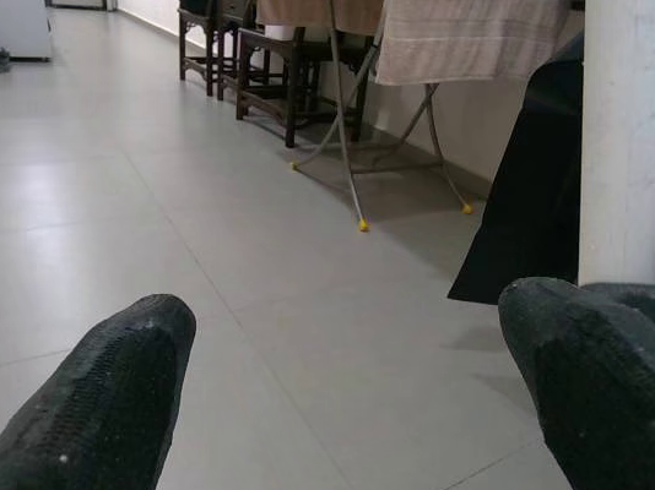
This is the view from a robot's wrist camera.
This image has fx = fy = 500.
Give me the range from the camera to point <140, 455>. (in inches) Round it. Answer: Maybe 3 in.
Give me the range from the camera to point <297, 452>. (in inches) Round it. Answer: Maybe 34 in.
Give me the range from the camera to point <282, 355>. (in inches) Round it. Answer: Maybe 42 in.
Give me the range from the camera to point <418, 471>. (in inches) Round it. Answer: Maybe 34 in.
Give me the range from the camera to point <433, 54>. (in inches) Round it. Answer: Maybe 50 in.
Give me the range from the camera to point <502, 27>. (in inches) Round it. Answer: Maybe 54 in.
